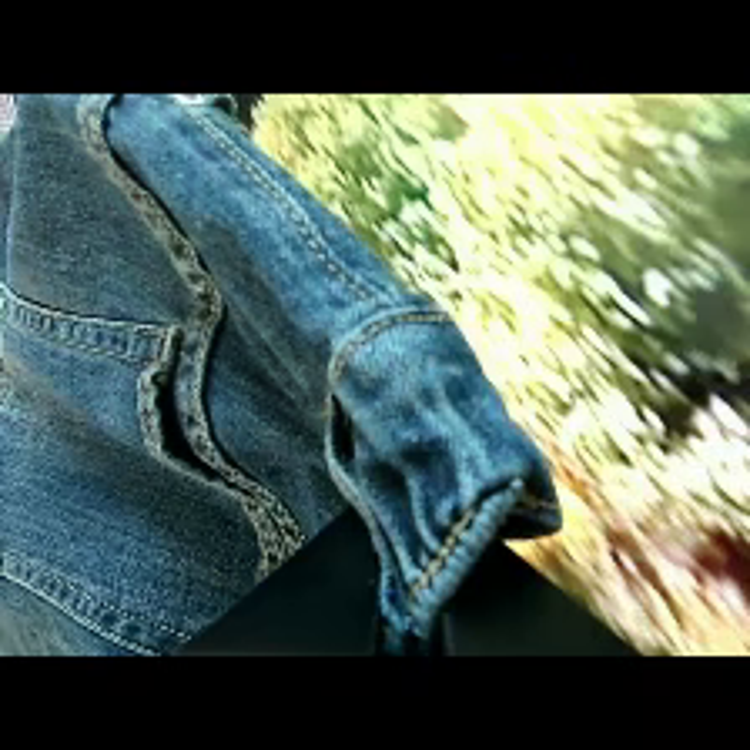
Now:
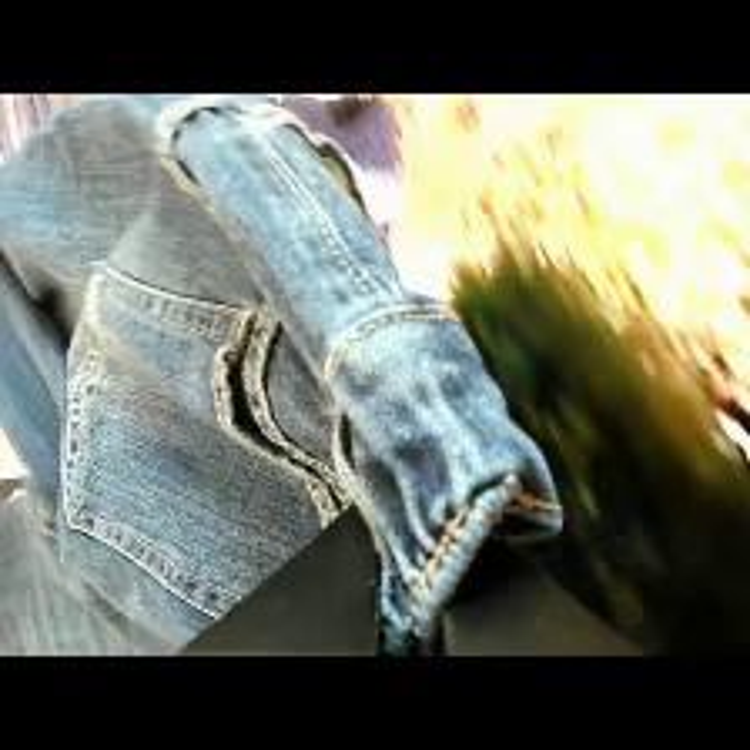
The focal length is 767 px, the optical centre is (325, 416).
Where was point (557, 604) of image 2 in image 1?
on the gripper
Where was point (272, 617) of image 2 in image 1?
on the gripper
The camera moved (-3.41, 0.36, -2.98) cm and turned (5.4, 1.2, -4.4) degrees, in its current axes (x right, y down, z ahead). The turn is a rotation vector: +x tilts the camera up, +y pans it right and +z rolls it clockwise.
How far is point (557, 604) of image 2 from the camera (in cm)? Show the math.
In image 1: it moves with the camera, so can't triangulate
Depth: about 10.9 cm
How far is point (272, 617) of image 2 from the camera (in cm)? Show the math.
In image 1: it moves with the camera, so can't triangulate
Depth: about 10.6 cm
